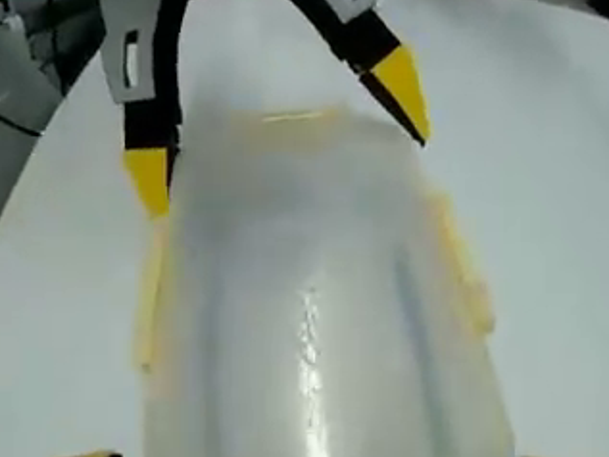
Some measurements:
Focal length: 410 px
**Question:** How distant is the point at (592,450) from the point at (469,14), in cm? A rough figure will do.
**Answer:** 56 cm

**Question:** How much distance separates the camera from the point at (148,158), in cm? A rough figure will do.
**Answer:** 18 cm

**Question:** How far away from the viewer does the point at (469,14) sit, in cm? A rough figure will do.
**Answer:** 50 cm

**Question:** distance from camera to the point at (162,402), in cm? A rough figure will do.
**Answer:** 17 cm

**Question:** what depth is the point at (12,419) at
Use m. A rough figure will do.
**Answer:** 0.17 m

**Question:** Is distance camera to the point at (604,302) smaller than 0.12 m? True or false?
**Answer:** False

